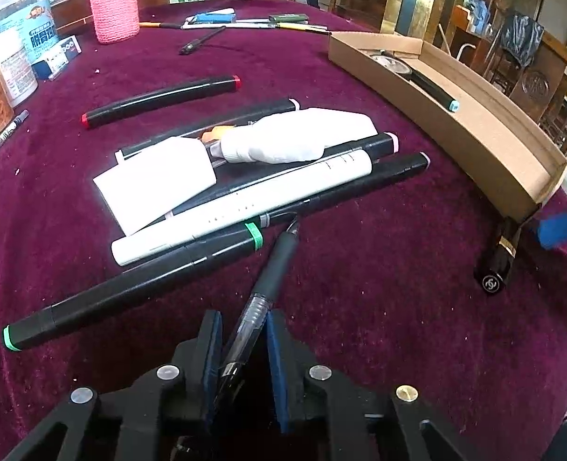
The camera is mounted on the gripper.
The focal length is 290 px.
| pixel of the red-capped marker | (164, 100) |
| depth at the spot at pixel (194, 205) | 0.140 m. |
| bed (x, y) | Not in this picture. |
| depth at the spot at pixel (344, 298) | 0.140 m. |
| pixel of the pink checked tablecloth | Not found. |
